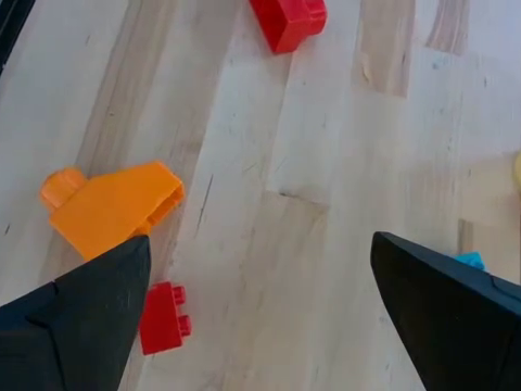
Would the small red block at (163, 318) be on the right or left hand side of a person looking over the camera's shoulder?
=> Left
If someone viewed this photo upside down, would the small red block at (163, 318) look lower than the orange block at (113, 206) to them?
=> No
